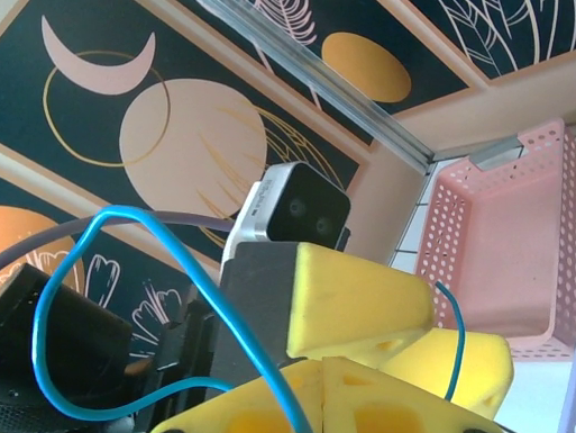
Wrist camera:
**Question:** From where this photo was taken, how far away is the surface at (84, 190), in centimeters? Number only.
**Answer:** 71.3

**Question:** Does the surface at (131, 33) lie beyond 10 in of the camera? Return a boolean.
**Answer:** True

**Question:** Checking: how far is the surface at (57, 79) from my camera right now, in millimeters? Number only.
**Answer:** 699

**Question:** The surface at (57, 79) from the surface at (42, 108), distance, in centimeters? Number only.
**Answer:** 5.1

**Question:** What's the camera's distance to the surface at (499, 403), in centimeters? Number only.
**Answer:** 14.4

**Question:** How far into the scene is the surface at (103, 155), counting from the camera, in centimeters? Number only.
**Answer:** 72.4

